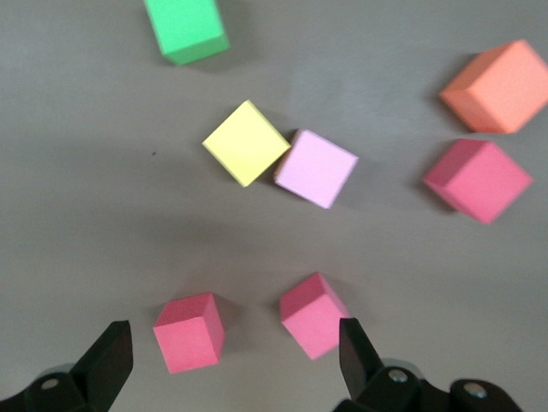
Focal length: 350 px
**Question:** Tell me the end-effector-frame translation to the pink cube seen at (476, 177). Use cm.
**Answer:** right by 22.9; up by 5.8; forward by 18.9

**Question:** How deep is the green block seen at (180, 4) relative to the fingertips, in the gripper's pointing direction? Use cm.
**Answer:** 19.1

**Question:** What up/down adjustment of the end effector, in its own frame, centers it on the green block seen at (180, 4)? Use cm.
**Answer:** up by 22.0

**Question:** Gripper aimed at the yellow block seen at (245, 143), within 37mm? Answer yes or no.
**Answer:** No

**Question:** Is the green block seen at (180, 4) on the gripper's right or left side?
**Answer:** left

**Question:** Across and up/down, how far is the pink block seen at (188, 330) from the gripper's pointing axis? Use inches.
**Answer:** left by 2.5; down by 4.4

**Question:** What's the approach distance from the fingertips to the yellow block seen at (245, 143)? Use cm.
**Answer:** 19.6

